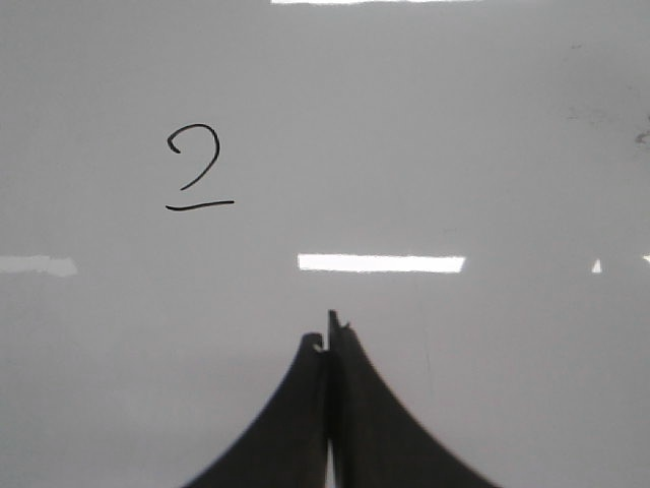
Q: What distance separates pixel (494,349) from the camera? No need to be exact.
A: 35 cm
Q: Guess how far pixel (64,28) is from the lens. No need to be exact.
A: 41 cm
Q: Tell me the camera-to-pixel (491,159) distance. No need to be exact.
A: 37 cm
